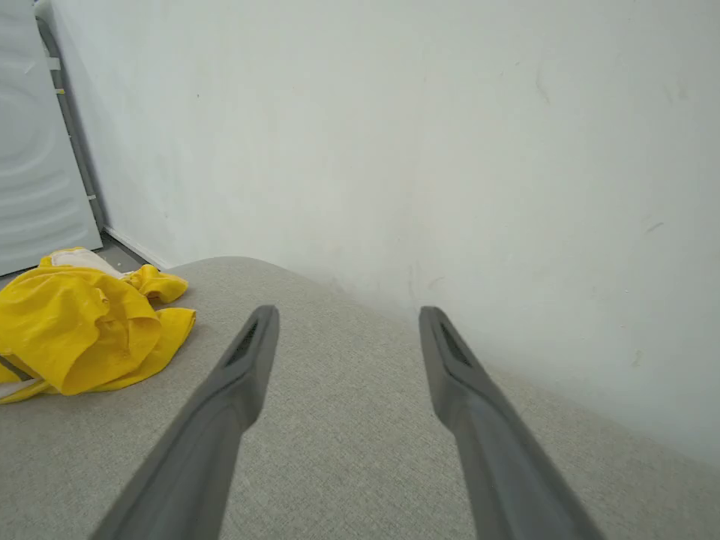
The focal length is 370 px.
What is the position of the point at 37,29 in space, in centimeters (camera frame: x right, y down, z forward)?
(-96.2, -71.8, 102.4)

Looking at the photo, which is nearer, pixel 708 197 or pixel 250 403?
pixel 250 403

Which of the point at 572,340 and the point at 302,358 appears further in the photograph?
the point at 572,340

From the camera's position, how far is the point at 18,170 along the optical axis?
1110 millimetres

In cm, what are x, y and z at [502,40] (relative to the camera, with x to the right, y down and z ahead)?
(12.4, -20.0, 32.1)

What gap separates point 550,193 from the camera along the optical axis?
0.339 meters

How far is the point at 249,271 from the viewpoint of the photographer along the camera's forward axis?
1.610 feet

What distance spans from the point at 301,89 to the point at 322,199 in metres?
0.154

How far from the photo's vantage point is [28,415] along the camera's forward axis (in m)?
0.250

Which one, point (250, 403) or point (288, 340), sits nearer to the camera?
point (250, 403)

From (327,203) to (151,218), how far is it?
778 mm

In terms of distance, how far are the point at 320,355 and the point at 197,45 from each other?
0.612 m

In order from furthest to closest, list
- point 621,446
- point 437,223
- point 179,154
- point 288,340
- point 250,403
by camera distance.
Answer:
point 179,154 → point 437,223 → point 288,340 → point 621,446 → point 250,403

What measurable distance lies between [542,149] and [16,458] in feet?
1.497

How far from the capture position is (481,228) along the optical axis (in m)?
0.400

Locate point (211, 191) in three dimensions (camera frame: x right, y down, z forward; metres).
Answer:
(-0.320, -0.168, 0.783)

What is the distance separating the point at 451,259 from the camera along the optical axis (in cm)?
44.0

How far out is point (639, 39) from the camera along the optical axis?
25.9 centimetres

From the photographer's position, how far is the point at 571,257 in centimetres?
34.7

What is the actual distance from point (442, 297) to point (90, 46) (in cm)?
113.6

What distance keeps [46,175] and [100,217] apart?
23.2 centimetres

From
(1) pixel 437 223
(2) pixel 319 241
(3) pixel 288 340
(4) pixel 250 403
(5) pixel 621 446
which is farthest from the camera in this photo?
(2) pixel 319 241

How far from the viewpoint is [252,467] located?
218 mm
